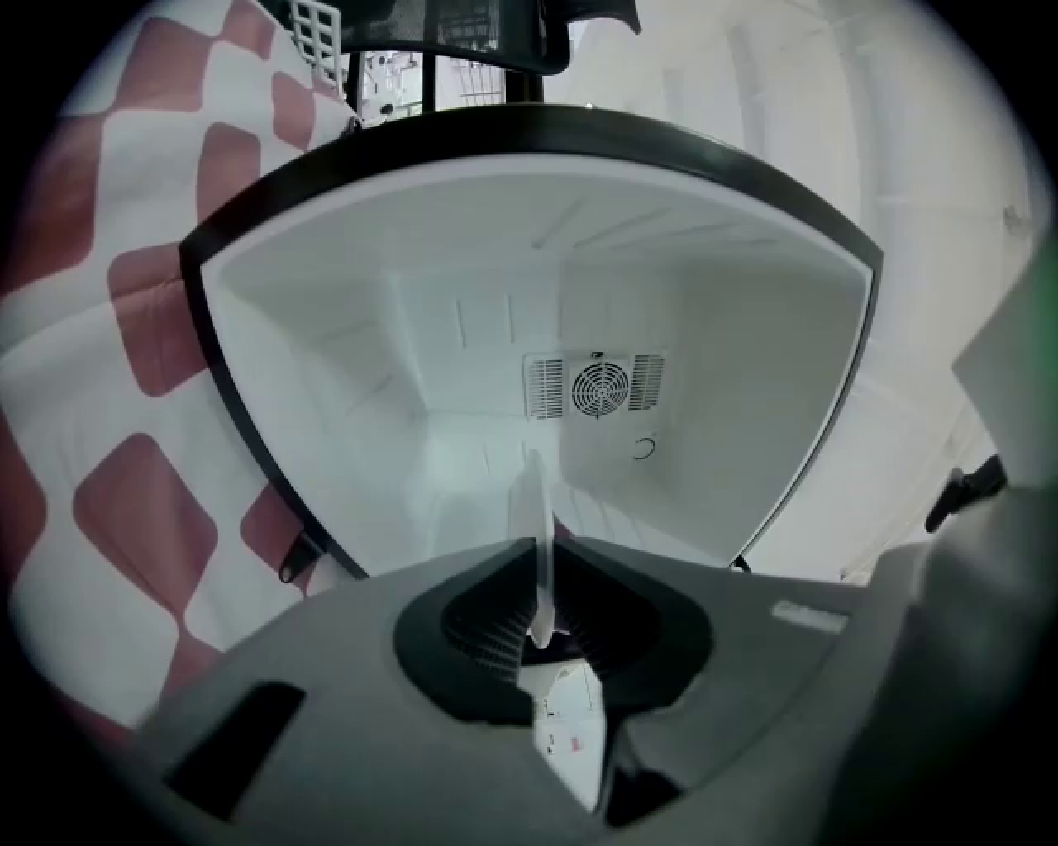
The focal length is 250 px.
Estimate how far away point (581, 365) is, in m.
0.334
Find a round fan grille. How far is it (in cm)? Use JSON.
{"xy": [595, 387], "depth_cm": 35.2}
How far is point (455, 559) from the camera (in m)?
0.085
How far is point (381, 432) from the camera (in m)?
0.241
